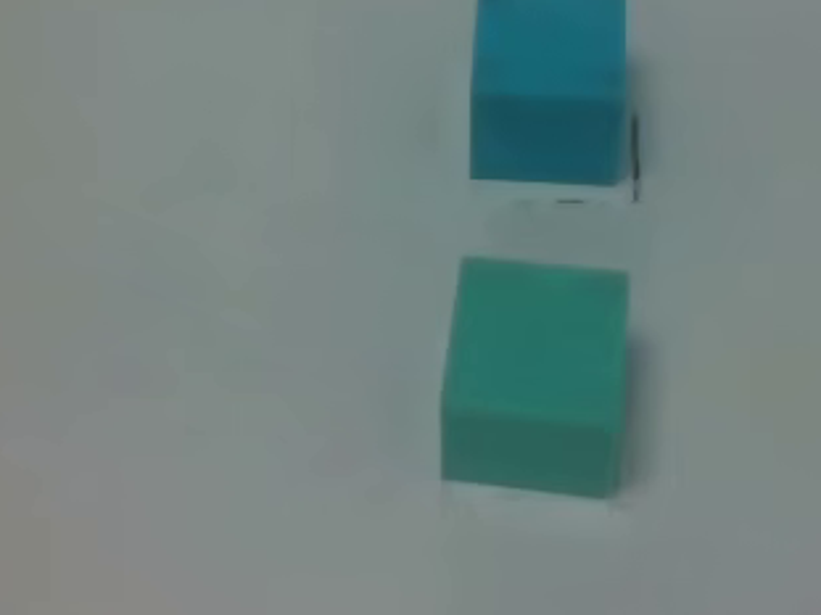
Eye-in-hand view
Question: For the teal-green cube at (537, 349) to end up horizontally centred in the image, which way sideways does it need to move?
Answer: left

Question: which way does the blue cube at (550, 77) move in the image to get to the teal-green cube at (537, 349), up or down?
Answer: down

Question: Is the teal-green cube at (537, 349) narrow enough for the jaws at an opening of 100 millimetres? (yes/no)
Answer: yes

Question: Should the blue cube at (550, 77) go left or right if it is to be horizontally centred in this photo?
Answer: left

